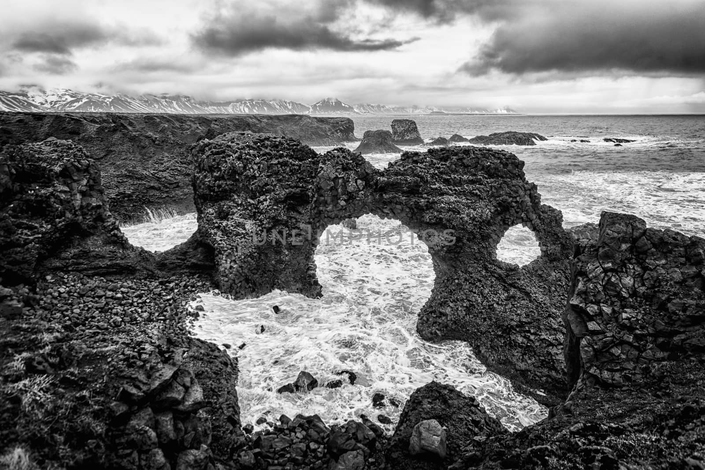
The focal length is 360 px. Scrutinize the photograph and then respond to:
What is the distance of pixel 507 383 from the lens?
10.8m

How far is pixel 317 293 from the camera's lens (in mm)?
15172

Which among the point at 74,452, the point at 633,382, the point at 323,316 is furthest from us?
the point at 323,316

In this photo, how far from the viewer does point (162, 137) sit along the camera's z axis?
121 ft

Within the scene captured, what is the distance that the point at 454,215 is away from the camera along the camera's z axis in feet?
44.1

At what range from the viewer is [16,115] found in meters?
36.1

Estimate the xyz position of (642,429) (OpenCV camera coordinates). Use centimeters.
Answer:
(426, 286, 527)

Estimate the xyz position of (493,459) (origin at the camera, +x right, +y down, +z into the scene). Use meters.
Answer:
(2.39, 3.82, 6.09)

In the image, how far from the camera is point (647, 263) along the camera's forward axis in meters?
8.09

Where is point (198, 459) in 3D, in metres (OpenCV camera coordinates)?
(-2.85, 4.16, 6.63)

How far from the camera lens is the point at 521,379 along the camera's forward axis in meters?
10.8

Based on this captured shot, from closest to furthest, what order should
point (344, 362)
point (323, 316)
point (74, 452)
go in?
1. point (74, 452)
2. point (344, 362)
3. point (323, 316)

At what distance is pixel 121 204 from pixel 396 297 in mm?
22229

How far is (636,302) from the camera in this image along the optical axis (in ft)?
25.6

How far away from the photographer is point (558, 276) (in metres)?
13.2

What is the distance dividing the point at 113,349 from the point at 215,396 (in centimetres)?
262

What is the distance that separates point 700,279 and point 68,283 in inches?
684

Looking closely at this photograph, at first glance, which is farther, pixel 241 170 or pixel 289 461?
pixel 241 170

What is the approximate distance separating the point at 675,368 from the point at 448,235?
765 cm

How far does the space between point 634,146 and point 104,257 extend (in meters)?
86.7

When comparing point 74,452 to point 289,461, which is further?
point 289,461

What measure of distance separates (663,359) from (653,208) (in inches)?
1027

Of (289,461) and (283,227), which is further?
(283,227)
